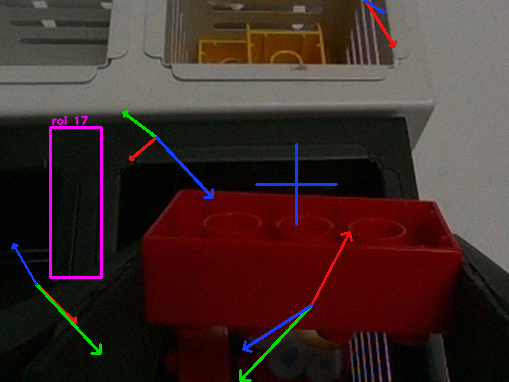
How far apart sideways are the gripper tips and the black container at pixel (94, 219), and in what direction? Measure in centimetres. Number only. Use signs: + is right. -5.8
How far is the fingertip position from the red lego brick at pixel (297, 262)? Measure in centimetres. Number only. 3.1
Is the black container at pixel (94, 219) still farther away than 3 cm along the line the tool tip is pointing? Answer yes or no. No.
